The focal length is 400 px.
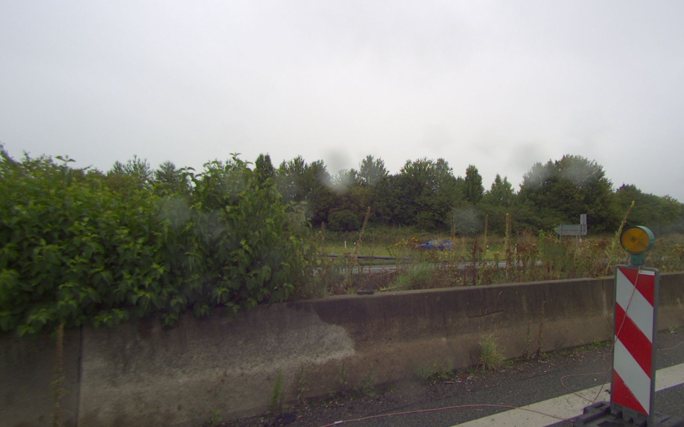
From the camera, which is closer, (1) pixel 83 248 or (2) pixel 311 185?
(1) pixel 83 248

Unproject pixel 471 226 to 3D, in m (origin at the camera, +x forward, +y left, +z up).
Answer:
(54.39, -17.49, -1.65)

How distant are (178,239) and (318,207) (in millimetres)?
55399

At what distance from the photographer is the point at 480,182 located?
2367 inches

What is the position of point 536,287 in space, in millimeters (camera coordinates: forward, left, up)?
(4881, -2376, -873)

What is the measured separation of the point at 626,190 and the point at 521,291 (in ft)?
224

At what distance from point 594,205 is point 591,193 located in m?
2.02

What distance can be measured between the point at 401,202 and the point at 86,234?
55084 mm

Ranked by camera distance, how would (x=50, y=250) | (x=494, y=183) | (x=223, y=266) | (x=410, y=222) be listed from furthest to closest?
(x=494, y=183) → (x=410, y=222) → (x=223, y=266) → (x=50, y=250)

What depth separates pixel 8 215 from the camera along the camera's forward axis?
8.99 feet

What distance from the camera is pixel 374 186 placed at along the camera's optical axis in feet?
192

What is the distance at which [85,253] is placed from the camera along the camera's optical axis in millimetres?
2878

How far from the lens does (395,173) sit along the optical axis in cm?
5917

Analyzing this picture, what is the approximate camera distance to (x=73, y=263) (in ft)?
8.90

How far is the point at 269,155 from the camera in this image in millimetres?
63294

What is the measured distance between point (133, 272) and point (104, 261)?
0.31 metres

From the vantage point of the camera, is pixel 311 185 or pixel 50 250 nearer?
pixel 50 250

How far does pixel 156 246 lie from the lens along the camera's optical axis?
2.89m

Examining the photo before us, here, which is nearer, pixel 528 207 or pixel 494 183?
pixel 528 207

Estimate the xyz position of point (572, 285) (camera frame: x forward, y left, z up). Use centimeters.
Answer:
(522, -301, -91)

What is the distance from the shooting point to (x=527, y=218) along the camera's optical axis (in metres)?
55.1

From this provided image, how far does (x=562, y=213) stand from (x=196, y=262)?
198 ft

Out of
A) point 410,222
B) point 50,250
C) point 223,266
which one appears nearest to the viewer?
point 50,250
